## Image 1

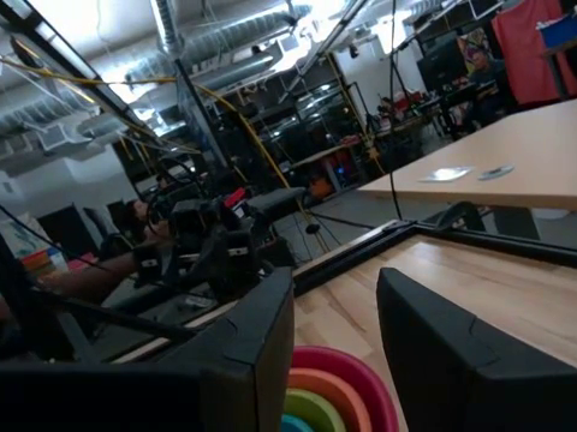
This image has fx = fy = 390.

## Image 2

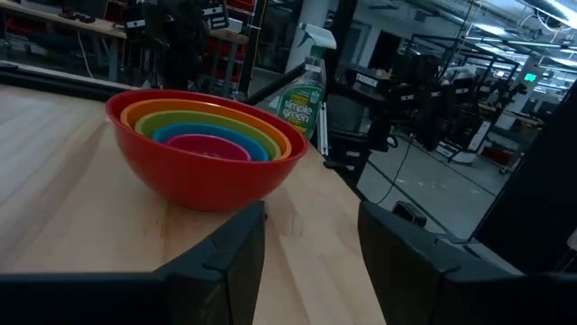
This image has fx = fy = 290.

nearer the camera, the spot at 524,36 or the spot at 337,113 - the spot at 337,113
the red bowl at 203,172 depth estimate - 0.3 meters
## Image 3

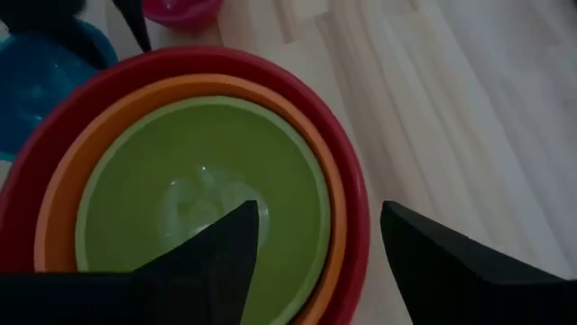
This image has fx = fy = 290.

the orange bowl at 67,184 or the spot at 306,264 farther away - the orange bowl at 67,184
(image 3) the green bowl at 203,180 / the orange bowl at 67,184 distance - 0.1 meters
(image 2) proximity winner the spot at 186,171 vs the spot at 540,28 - the spot at 186,171
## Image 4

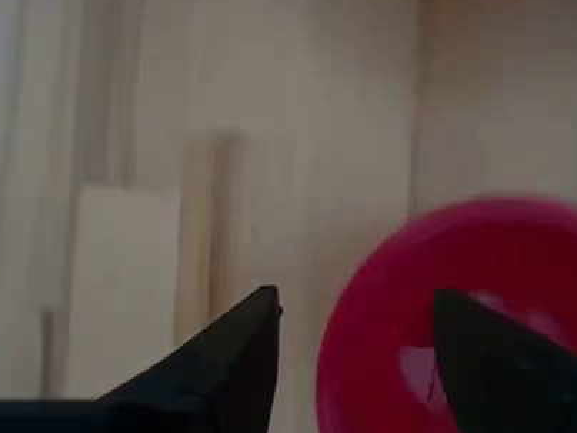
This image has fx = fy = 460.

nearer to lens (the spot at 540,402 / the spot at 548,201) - the spot at 540,402
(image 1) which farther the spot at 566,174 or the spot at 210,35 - the spot at 210,35
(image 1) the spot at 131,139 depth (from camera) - 5.1 meters
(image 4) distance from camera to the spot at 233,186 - 0.2 meters
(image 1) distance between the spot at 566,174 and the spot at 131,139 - 5.2 meters
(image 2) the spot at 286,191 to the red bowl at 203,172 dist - 0.2 meters
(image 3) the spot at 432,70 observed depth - 0.3 meters
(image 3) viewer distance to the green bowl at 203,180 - 0.3 meters
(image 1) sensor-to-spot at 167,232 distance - 0.6 meters
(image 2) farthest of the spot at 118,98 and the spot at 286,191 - the spot at 286,191
